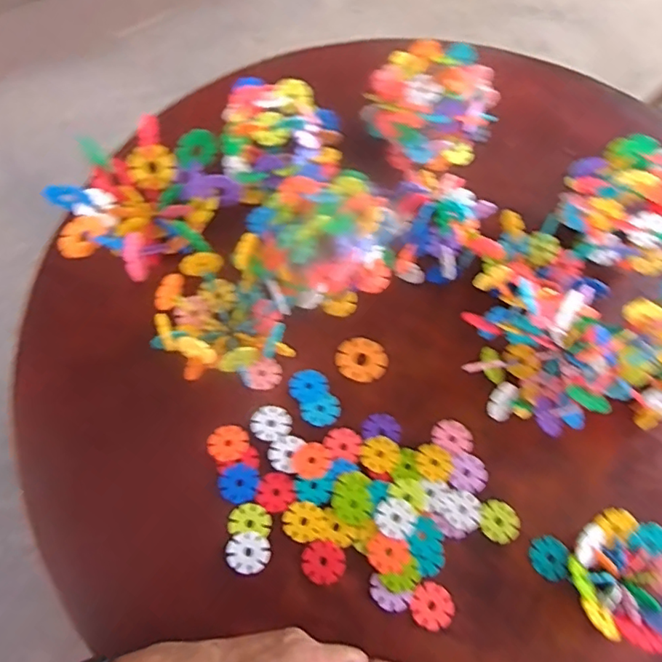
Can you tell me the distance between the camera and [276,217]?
1.575 ft

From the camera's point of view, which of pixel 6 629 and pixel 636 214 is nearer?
pixel 636 214

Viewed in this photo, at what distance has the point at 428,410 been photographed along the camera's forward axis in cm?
49.8

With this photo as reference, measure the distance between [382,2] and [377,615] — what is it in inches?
60.73

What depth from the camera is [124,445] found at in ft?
1.588

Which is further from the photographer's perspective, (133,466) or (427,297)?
(427,297)

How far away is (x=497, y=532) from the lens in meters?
0.455

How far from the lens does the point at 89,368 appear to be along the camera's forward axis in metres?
0.505

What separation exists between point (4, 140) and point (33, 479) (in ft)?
3.576

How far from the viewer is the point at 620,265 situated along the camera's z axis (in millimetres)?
545

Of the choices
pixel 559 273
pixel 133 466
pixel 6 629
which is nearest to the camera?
pixel 133 466

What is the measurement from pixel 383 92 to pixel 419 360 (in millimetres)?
273

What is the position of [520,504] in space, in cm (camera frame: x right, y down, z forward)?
(16.1, 14.8, 47.1)

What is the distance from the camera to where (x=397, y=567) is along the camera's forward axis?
1.427ft

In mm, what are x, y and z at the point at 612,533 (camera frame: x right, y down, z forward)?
(220, 158, 433)

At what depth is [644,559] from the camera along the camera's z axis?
1.389ft

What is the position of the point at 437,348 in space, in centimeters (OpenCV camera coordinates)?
(10.0, 1.7, 52.2)

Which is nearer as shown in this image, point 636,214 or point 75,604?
point 75,604

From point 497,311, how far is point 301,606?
29.4 cm

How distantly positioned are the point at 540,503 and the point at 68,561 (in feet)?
1.285

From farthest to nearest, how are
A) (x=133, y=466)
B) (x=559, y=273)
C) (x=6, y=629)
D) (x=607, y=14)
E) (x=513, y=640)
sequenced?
(x=607, y=14)
(x=6, y=629)
(x=559, y=273)
(x=133, y=466)
(x=513, y=640)

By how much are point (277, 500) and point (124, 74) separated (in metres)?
1.262

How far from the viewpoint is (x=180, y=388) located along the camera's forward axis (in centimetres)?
50.5
